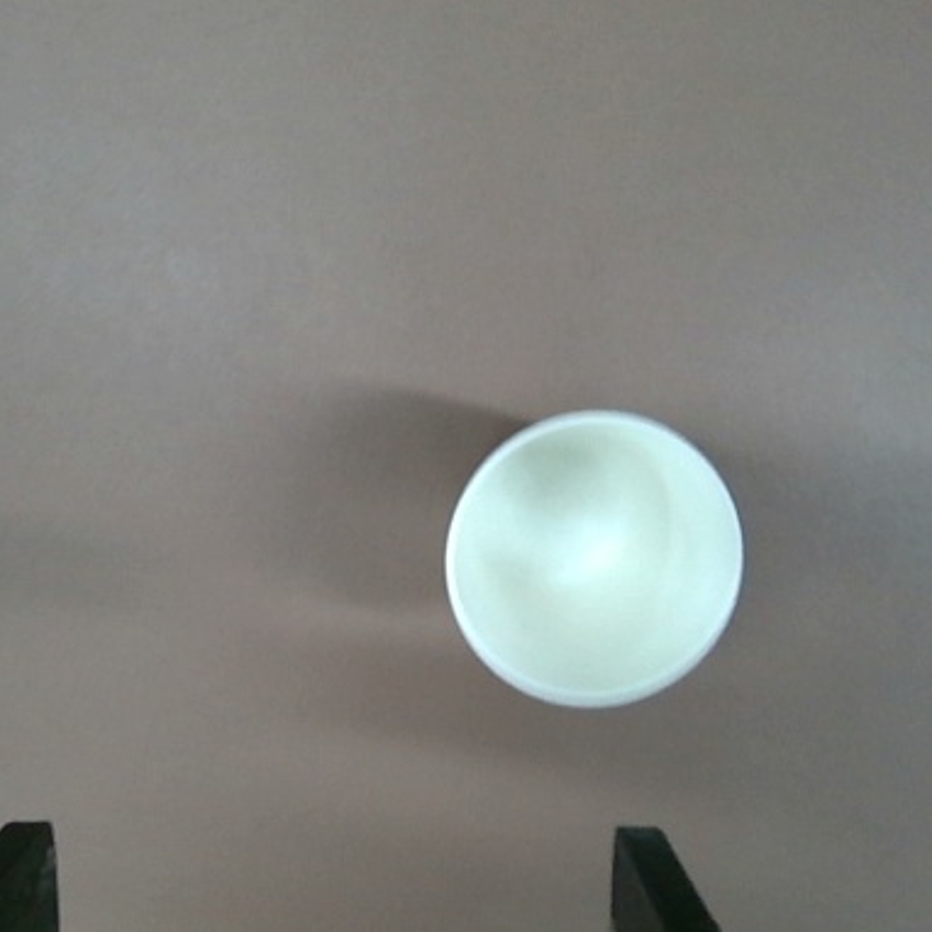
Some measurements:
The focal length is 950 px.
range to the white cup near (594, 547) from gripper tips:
19cm
